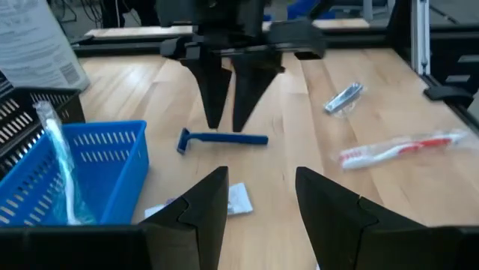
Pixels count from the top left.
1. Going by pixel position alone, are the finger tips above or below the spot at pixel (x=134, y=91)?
Below
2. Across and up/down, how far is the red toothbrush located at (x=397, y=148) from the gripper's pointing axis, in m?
Right by 0.174 metres, then down by 0.055 metres
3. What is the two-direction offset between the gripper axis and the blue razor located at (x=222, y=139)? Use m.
Left by 0.035 metres, then down by 0.053 metres
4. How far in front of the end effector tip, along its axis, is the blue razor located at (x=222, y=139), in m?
0.196 metres
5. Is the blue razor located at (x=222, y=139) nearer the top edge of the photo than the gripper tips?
Yes
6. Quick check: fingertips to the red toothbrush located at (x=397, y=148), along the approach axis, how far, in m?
0.167 metres
